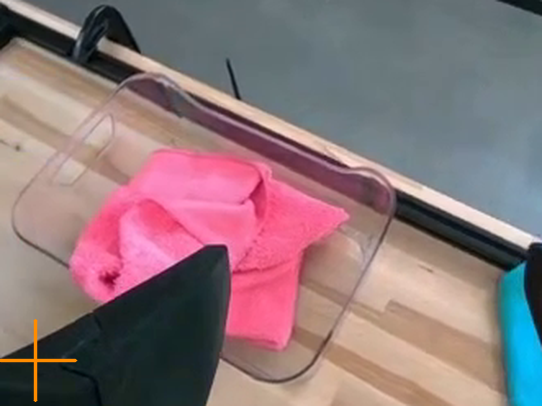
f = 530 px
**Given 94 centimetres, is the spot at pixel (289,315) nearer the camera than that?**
yes

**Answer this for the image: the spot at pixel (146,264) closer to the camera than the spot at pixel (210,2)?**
yes

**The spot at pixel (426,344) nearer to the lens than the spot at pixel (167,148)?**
yes

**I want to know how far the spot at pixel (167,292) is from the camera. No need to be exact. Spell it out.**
eight centimetres

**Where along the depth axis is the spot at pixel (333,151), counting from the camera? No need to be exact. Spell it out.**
fifty-two centimetres

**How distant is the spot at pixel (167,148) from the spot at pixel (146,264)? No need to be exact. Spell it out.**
eighteen centimetres

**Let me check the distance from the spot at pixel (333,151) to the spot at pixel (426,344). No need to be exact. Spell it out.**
twenty centimetres

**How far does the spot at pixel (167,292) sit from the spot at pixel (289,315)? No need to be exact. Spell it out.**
thirty-eight centimetres

